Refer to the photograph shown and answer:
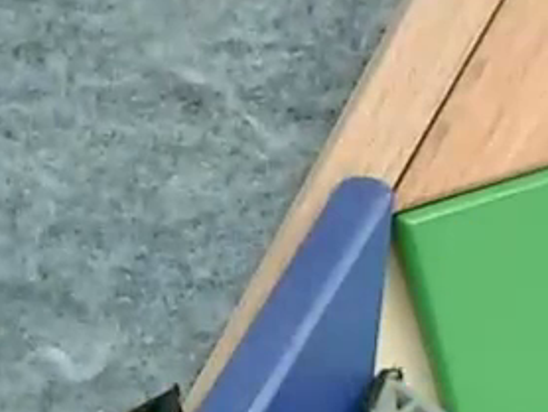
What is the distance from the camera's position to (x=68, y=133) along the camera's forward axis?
12.7cm

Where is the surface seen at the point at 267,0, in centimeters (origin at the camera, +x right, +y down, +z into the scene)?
(-0.1, -2.8, 12.6)

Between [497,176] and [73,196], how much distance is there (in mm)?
59

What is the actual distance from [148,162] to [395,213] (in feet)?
0.12

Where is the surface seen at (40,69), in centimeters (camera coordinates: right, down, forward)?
(-3.3, -1.9, 12.6)

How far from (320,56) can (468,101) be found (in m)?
0.02

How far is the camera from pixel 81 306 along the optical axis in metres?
0.13

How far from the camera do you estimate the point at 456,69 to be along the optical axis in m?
0.12

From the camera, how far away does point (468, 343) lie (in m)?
0.12

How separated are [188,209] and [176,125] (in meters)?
0.01

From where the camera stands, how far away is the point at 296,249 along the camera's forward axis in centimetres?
12.2

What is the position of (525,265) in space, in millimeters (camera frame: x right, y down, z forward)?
(34, 8, 122)

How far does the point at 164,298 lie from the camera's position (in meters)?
0.13

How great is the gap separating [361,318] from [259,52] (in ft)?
0.13

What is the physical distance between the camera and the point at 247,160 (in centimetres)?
12.9

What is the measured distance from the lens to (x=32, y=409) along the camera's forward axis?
0.13 meters

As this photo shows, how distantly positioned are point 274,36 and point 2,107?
40 mm

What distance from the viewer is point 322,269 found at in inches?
4.46
